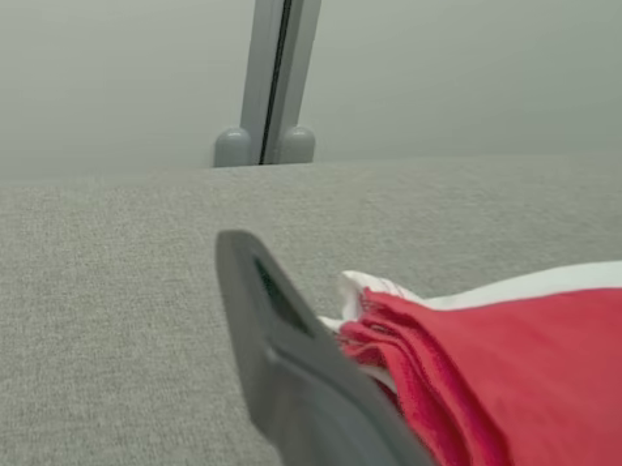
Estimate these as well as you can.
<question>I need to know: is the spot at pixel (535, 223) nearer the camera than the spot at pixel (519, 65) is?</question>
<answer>yes</answer>
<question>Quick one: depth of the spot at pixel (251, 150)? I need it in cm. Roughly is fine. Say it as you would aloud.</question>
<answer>seventy-five centimetres</answer>
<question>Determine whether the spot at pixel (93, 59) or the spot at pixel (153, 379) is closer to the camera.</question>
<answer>the spot at pixel (153, 379)</answer>
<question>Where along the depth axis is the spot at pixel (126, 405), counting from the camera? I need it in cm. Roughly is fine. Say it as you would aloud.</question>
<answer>twenty-one centimetres</answer>
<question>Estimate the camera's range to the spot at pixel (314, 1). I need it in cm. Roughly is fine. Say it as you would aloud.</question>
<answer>sixty-seven centimetres</answer>
